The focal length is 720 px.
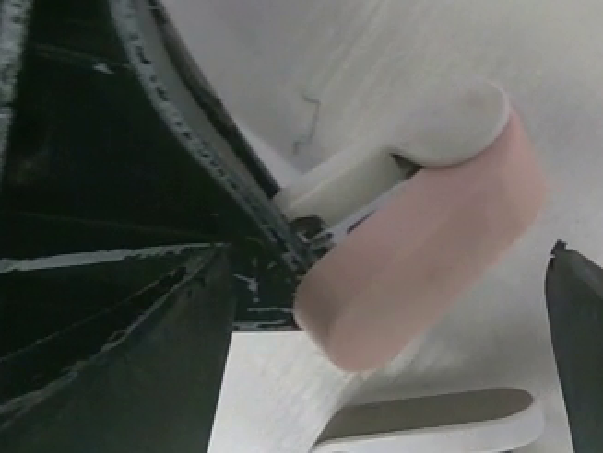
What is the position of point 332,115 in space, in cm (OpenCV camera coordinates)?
(0.9, -3.3, 20.9)

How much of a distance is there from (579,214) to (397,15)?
0.076 m

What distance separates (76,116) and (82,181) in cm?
1.4

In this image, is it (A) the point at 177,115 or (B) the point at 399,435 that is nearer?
(A) the point at 177,115

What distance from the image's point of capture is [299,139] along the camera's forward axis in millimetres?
212

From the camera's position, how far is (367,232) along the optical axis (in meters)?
0.148

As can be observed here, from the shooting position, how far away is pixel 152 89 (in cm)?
12.0

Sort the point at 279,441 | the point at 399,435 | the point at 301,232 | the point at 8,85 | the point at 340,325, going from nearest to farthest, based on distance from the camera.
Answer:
1. the point at 8,85
2. the point at 340,325
3. the point at 301,232
4. the point at 399,435
5. the point at 279,441

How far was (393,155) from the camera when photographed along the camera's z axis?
0.522ft

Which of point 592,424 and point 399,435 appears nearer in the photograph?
point 592,424

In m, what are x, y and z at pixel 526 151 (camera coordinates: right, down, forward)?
(0.048, -0.016, 0.149)

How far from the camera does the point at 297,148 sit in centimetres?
21.3

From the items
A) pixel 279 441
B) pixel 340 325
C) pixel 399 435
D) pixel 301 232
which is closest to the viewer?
pixel 340 325

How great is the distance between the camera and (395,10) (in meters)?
0.200

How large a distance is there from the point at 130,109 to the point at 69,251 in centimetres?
3.0

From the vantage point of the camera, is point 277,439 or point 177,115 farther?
point 277,439

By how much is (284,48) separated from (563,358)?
0.123m

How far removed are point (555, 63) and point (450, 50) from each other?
29mm

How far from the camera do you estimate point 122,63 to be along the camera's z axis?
0.381 ft

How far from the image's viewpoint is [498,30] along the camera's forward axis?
192 mm

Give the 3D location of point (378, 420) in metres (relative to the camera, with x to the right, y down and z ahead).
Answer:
(0.021, 0.052, 0.196)

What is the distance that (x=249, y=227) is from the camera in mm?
151

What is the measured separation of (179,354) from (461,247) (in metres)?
0.062
